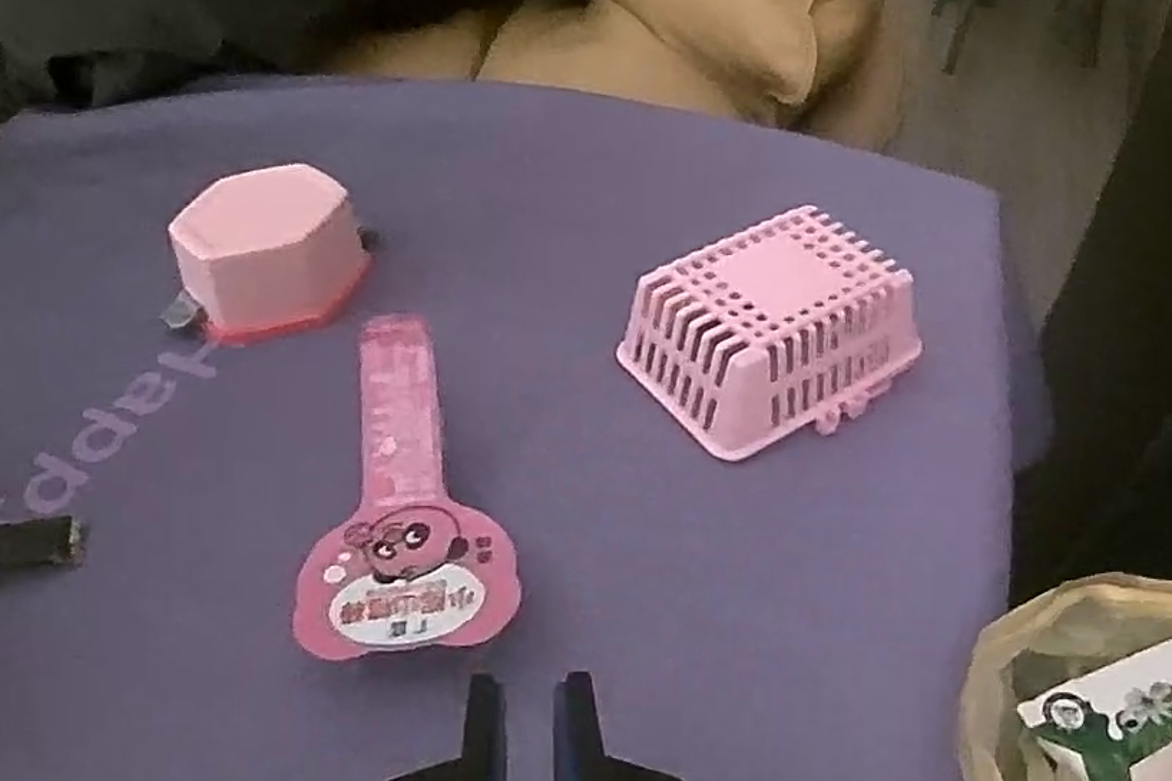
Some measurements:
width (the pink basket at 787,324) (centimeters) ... 6.0
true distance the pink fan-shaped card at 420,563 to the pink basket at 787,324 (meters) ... 0.114
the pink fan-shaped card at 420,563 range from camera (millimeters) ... 198
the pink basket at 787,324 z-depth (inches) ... 8.9
